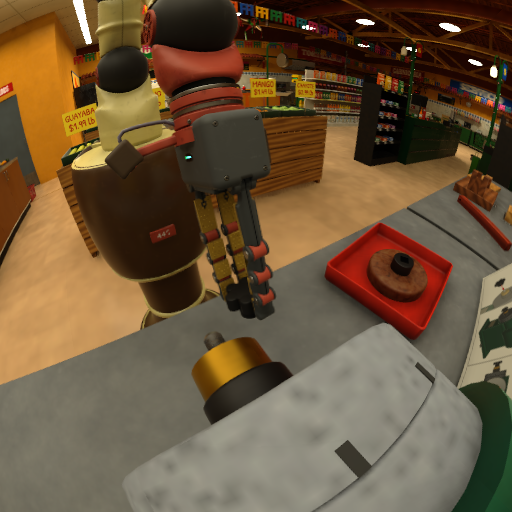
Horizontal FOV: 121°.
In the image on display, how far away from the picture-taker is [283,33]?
7.745 m

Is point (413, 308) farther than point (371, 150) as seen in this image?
No

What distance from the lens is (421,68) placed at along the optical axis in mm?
8019

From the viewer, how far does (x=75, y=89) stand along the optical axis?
4.034 meters

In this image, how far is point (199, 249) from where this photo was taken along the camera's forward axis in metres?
0.647

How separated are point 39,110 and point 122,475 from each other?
5859 millimetres

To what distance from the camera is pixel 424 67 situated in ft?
25.726

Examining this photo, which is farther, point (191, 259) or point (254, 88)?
point (254, 88)

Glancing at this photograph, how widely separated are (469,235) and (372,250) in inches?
15.97

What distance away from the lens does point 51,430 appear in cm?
19.0

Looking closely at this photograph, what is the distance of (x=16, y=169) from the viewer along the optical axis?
224.6 centimetres

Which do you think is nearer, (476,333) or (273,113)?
(476,333)

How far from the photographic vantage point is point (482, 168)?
10.144 feet

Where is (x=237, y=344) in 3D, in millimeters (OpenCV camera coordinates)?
(-8, 37, 97)

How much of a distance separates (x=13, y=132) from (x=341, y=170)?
6.300 meters

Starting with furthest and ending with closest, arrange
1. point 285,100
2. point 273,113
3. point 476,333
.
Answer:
point 285,100 → point 273,113 → point 476,333

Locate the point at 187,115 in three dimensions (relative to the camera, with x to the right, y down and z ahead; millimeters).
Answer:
(-52, -107, 158)

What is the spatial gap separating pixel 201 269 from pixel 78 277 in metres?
1.028

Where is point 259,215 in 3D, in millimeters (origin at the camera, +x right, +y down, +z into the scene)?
(31, -360, 2133)

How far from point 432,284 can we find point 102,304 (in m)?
1.691

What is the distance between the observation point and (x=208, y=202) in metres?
0.242

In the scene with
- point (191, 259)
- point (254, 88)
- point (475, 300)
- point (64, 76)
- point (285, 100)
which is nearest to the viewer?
point (475, 300)

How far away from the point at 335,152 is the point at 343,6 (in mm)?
6709
